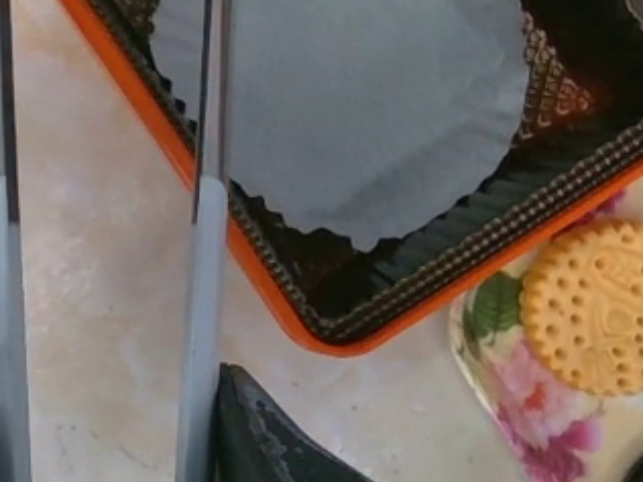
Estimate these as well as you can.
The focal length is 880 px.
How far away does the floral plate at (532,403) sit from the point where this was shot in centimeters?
26.4 centimetres
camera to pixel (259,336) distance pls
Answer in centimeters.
25.4 centimetres
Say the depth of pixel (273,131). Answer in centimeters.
23.5 centimetres
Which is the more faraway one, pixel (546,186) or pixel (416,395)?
pixel (416,395)
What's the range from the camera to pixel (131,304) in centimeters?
24.7 centimetres
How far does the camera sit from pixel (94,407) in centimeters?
24.7 centimetres
